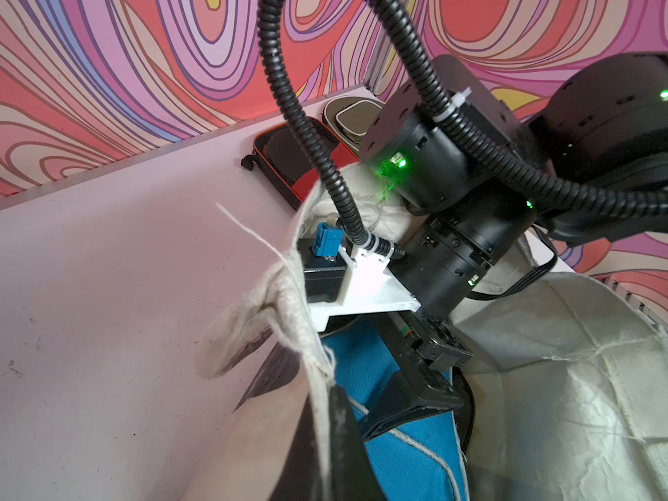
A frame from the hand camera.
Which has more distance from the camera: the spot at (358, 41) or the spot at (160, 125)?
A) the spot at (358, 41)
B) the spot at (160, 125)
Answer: A
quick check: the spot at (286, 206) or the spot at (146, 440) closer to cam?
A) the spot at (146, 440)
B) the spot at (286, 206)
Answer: A
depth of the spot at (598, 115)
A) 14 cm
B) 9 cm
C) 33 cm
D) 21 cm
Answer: A
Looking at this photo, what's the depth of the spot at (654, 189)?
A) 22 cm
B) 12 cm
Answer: B
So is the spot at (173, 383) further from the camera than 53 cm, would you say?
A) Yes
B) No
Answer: B
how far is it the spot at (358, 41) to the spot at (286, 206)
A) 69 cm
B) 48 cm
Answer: B
